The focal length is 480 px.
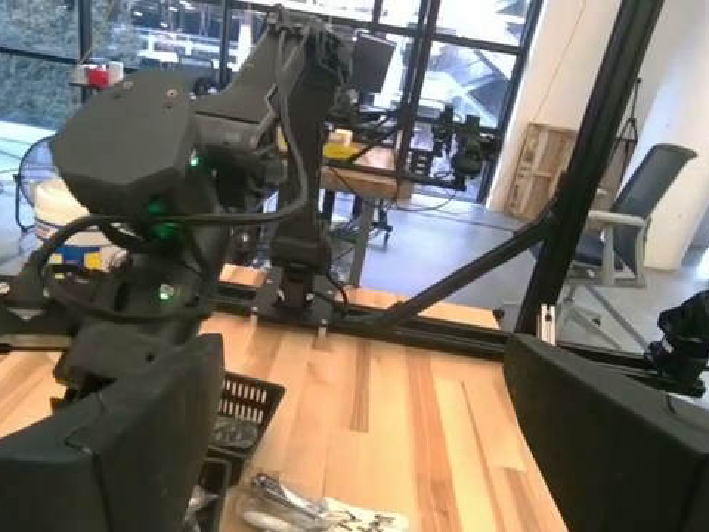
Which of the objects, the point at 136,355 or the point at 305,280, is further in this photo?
the point at 305,280

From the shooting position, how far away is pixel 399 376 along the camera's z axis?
2.205 ft

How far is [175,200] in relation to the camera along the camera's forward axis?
232 mm

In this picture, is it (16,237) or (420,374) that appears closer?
(420,374)

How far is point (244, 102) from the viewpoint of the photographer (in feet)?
1.146

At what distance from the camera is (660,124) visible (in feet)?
12.413

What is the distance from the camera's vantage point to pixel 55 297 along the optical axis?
8.94 inches

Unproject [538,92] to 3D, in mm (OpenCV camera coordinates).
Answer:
(1640, -1553, 4368)

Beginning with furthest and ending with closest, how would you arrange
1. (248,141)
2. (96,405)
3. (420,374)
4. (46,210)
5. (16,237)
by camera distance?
(16,237)
(420,374)
(46,210)
(248,141)
(96,405)

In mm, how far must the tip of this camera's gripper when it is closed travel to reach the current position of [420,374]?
598

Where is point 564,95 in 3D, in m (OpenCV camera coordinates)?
(1.869, -1.519, 4.356)

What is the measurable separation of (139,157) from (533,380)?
19.3cm

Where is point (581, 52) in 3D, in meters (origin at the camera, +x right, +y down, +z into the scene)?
(1.951, -1.841, 4.221)

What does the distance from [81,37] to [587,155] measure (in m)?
4.939

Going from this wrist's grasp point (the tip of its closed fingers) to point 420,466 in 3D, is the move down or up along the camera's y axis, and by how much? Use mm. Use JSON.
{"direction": "down", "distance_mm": 196}

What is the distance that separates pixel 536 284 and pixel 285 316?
1.238 ft

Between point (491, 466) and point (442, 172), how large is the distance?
1.813 metres

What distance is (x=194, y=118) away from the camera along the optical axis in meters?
0.235

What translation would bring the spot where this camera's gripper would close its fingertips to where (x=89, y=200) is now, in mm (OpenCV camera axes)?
(-129, -51, 108)

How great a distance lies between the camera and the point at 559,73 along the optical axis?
14.108ft

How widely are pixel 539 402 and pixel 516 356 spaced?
12 mm

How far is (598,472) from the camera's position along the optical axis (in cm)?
7.8

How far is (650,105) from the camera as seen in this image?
3.803 m

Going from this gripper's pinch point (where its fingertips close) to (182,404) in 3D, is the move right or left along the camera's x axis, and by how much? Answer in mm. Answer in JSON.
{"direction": "left", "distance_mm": 33}

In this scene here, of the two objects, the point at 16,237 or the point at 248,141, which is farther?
the point at 16,237

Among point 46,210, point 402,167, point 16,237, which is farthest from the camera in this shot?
point 16,237

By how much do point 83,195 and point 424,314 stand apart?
689 millimetres
